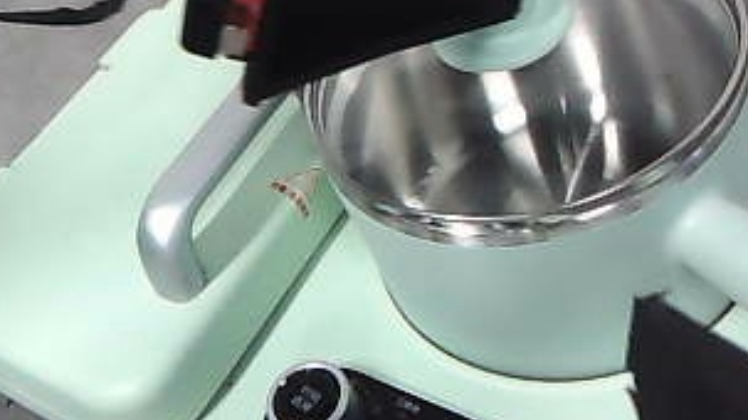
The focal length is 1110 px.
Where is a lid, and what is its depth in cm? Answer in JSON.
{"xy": [672, 35], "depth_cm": 40.0}
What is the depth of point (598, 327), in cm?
37.7
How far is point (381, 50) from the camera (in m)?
0.343
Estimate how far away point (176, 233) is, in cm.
43.9
